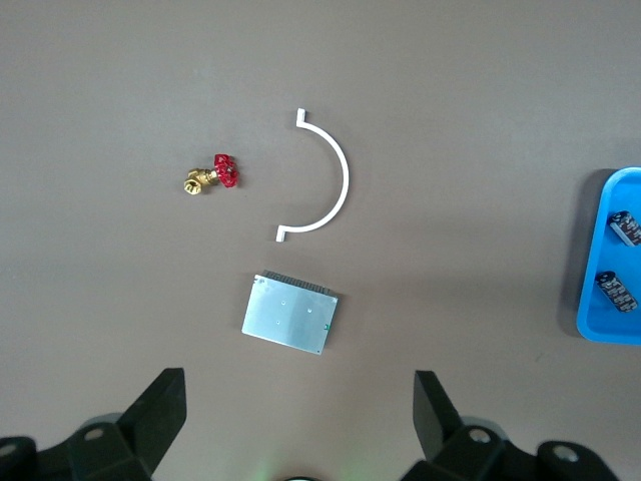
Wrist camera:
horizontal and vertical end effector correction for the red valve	Left 13.1 cm, then up 13.5 cm.
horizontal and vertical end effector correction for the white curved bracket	Left 5.0 cm, then up 4.7 cm.
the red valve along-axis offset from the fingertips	40.7 cm.
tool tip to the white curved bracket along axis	42.8 cm.
